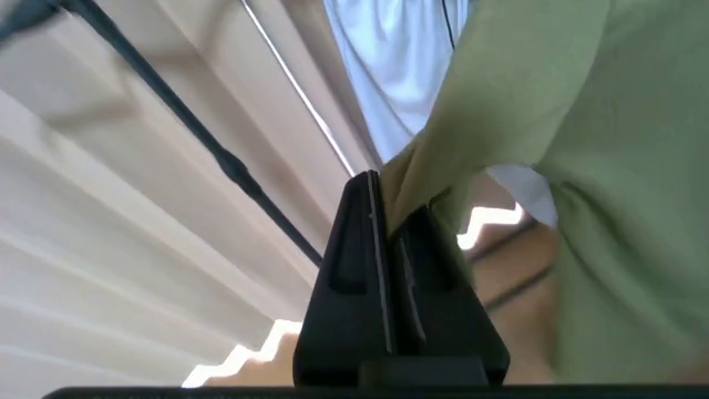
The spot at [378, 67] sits 68 centimeters from the camera.
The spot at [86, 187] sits 77 centimeters from the camera.
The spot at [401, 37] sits 62 centimeters from the camera.
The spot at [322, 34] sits 71 centimeters from the camera.
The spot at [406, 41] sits 62 centimeters from the camera.
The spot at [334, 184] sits 96 centimeters from the camera.
